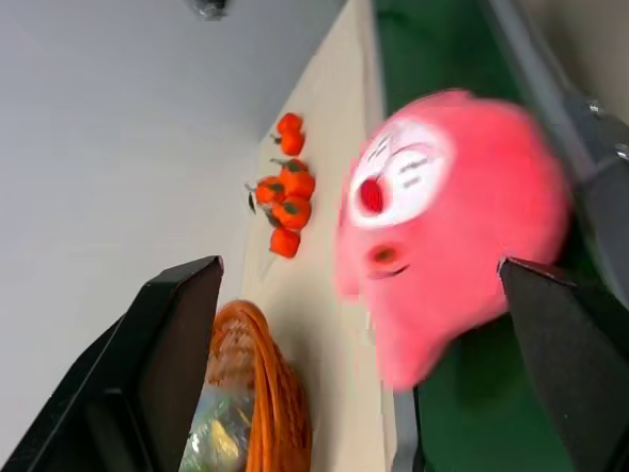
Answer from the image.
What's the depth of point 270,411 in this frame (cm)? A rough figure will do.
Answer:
30
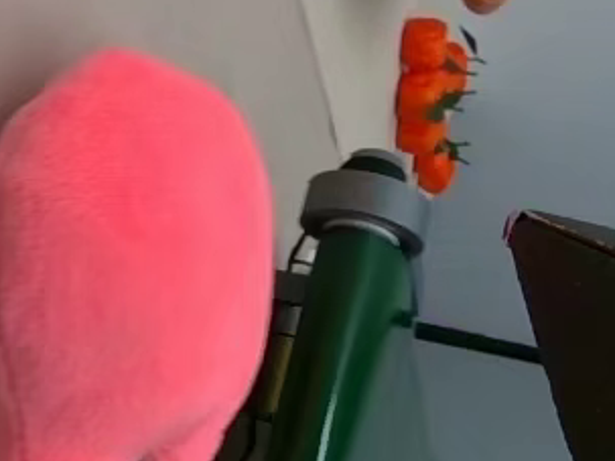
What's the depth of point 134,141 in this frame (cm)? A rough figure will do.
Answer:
14
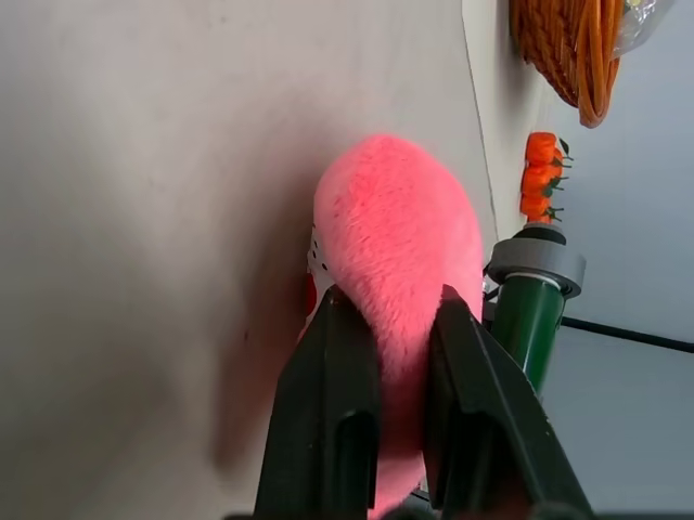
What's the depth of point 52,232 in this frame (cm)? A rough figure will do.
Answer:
6
